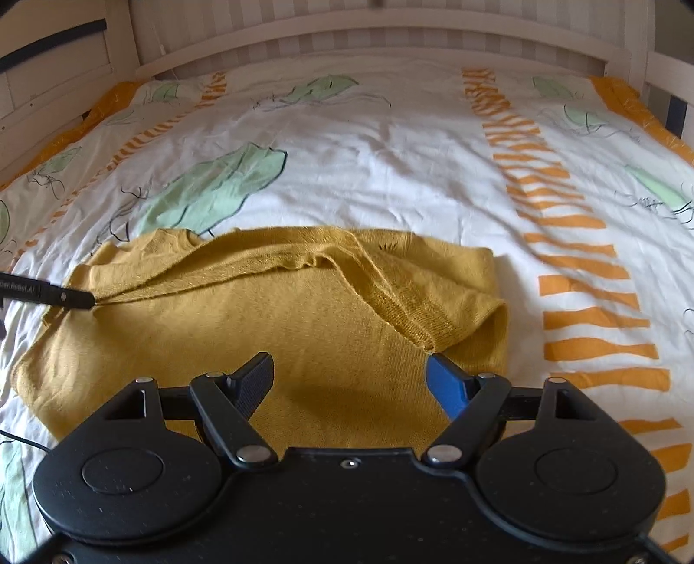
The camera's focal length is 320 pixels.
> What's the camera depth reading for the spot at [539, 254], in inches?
8.7
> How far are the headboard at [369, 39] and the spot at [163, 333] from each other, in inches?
40.3
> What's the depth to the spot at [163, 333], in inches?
7.6
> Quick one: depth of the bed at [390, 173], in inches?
12.7
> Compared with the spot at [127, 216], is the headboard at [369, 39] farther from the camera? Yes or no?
Yes.
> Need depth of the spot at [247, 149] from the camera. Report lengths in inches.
18.4
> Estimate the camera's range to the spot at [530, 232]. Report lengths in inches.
9.5
